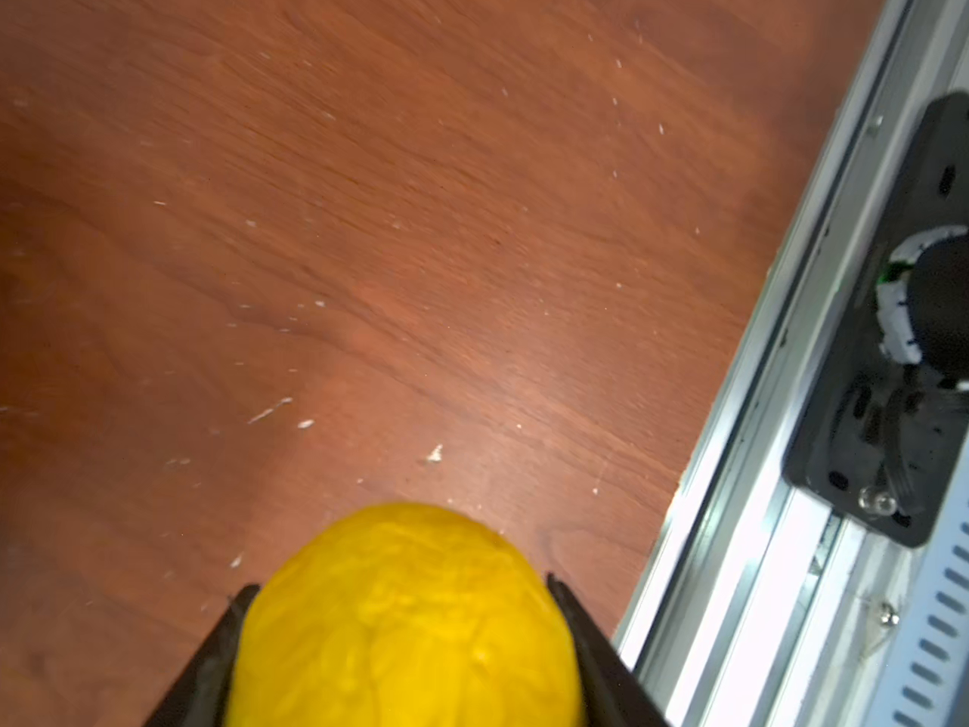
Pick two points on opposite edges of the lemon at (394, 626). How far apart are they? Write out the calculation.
True size ≈ 4.4 cm
Edges: (243, 626), (568, 626)
Apparent size = 568 − 243 = 325 px
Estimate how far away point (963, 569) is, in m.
0.25
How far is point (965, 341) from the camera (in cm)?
21.5
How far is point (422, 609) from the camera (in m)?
0.06
